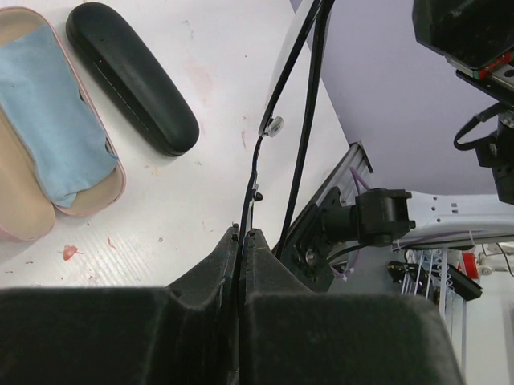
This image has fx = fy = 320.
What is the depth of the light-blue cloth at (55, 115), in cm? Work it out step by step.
Physical size ≈ 5.1 cm
Edge pixels: (18, 134), (82, 102)
Size in pixels = √((82 − 18)² + (134 − 102)²) = 72 px
Depth = focal length × physical size / size in pixels = 320 × 5.1 / 72 = 22.7 cm
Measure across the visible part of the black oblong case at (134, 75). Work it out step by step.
Physical size ≈ 5.9 cm
Edge pixels: (110, 95), (156, 59)
Size in pixels = √((156 − 110)² + (95 − 59)²) = 58 px
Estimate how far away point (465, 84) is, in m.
0.620
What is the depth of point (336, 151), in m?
0.688
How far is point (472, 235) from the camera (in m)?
0.682
